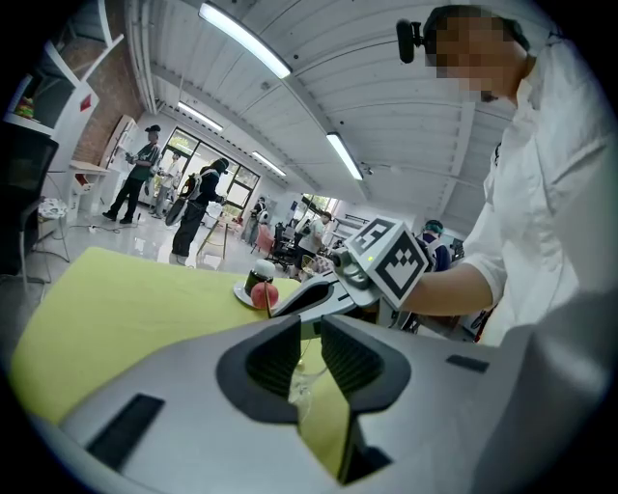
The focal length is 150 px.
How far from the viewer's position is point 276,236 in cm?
336.4

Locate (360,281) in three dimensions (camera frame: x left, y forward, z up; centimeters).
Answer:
(-5.2, 14.0, -3.7)

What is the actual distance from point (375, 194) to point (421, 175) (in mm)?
1460

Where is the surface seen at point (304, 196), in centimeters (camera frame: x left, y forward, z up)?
(12.8, 442.5, 149.6)

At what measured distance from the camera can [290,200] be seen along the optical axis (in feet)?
14.991

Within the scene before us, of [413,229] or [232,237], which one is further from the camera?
[232,237]

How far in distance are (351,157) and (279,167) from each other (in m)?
2.437

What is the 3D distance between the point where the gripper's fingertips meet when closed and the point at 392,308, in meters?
0.081

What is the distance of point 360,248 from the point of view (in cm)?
15.2

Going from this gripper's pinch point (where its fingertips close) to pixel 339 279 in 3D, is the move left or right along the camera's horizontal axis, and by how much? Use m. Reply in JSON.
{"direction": "right", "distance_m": 0.030}

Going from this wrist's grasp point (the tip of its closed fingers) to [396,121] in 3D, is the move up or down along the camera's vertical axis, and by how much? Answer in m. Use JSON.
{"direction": "up", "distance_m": 1.526}

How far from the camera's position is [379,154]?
2021 millimetres

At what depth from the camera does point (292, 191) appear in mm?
4638

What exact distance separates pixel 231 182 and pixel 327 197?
3.060m

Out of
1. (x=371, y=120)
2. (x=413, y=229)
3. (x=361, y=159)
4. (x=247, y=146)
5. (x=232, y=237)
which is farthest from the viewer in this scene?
(x=232, y=237)

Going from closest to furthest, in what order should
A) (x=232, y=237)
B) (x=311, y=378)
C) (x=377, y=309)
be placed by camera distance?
(x=377, y=309), (x=311, y=378), (x=232, y=237)

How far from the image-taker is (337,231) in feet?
12.816

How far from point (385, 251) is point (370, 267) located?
0.069 ft

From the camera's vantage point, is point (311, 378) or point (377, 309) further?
point (311, 378)

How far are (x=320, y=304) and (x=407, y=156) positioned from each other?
2564mm

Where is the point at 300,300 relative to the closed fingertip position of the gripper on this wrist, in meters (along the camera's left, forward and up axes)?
(0.018, 0.070, -0.019)

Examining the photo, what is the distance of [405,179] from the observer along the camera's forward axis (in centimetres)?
227.2

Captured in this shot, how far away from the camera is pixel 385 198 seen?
3.299 meters

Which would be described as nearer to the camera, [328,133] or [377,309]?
[377,309]

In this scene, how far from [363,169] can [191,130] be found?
15.214 ft

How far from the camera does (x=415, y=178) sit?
6.780ft

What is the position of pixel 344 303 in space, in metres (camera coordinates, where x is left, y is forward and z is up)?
(-0.036, 0.139, -0.060)
